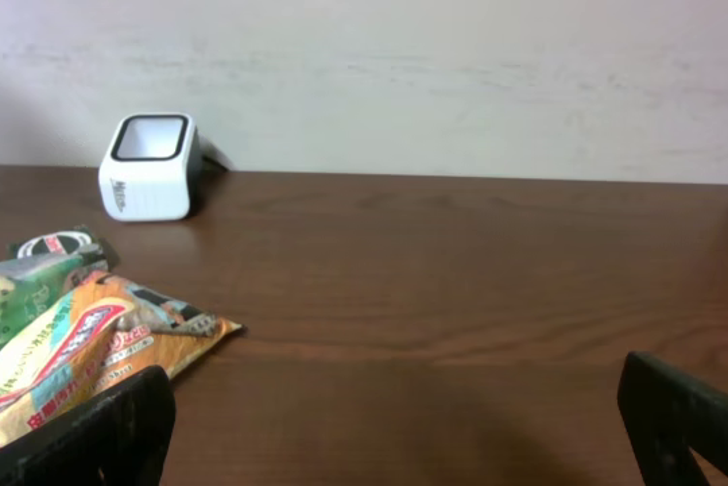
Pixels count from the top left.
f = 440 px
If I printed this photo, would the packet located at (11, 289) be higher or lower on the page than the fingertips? higher
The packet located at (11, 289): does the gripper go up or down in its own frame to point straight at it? down
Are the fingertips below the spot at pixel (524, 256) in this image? yes
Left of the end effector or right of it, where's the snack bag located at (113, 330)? left
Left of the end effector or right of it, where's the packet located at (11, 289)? left
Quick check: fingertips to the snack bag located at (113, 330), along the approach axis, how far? 157 mm
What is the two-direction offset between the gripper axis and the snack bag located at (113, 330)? 177 mm to the left, 97 mm down
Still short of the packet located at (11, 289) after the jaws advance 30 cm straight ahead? no
